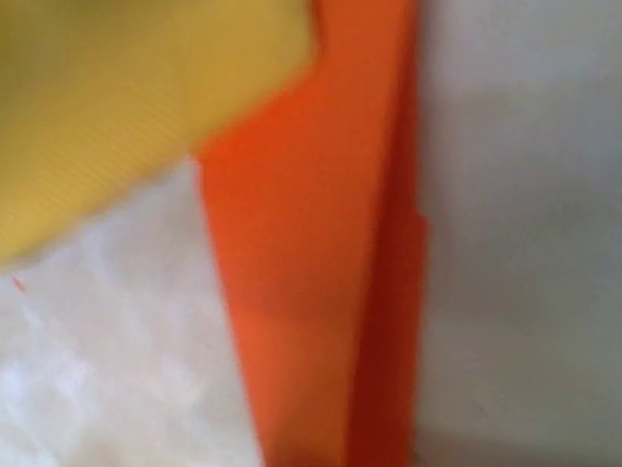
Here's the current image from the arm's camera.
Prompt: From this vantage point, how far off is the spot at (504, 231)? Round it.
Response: 3 inches.

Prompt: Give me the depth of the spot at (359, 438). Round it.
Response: 4 inches.

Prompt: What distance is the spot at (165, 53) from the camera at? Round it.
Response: 3 inches.

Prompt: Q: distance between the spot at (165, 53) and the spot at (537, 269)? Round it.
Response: 2 inches.

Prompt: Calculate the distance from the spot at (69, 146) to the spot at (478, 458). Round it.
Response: 3 inches.

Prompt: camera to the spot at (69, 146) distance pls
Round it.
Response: 3 inches.

